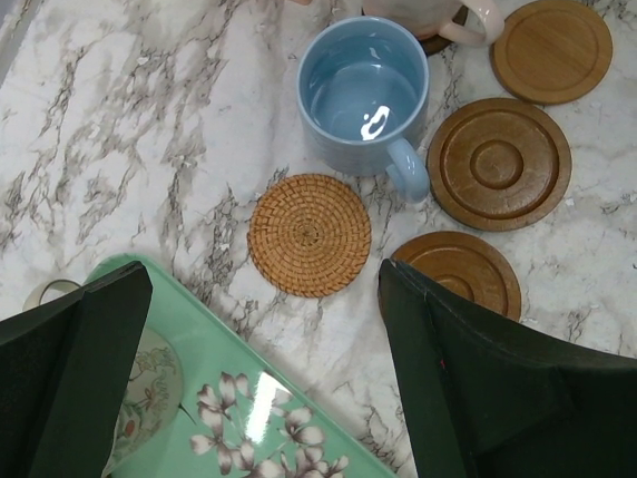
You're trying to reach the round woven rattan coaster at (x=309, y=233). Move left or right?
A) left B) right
B) right
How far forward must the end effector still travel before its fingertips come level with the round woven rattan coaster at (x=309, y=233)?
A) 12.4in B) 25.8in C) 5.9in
C) 5.9in
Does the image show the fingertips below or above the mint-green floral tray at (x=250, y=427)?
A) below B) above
B) above
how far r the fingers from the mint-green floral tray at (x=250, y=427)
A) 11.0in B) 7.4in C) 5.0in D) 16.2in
A) 11.0in
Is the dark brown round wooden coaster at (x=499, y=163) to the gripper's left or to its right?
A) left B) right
B) right
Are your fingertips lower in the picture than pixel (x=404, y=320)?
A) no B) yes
A) no
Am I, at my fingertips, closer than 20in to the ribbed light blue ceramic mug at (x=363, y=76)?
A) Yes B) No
A) Yes
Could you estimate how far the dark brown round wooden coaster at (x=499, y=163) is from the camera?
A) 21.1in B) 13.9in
B) 13.9in
